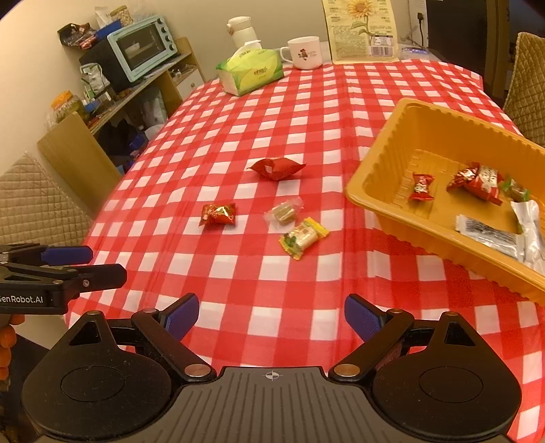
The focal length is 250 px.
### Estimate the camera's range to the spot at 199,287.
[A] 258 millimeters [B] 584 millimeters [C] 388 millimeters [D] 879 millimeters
[A]

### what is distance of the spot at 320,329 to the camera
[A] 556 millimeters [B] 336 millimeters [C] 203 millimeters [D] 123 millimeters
[C]

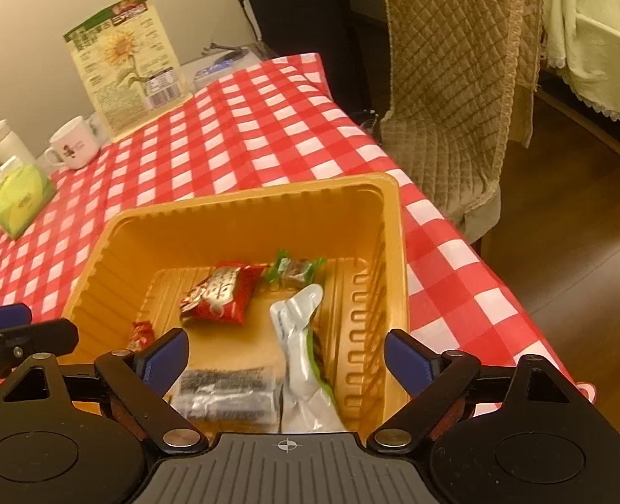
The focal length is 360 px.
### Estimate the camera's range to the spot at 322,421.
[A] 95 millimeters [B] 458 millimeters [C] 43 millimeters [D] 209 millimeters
[D]

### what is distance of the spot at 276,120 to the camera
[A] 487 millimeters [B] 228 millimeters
[A]

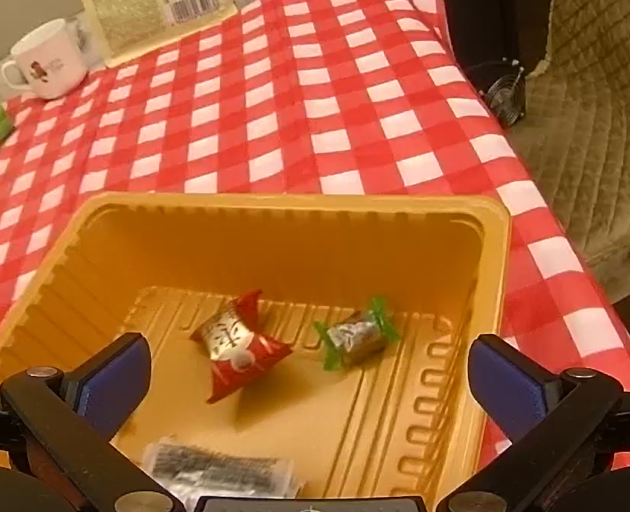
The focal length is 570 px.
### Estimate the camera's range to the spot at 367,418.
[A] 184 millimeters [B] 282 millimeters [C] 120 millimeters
[B]

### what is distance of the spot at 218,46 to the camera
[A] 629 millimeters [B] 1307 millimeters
[A]

